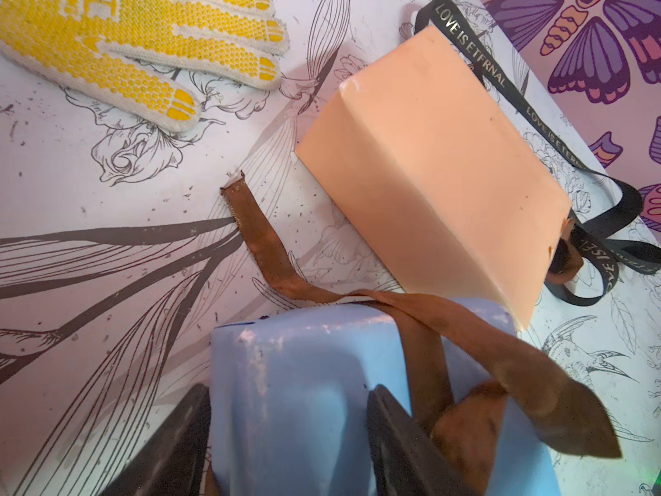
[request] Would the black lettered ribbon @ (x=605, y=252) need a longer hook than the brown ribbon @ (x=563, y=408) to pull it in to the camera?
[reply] Yes.
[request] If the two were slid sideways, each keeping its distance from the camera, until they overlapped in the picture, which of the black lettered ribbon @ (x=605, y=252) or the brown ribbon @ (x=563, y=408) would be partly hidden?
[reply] The black lettered ribbon.
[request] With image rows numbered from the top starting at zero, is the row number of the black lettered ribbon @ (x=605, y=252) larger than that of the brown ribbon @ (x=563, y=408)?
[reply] No.
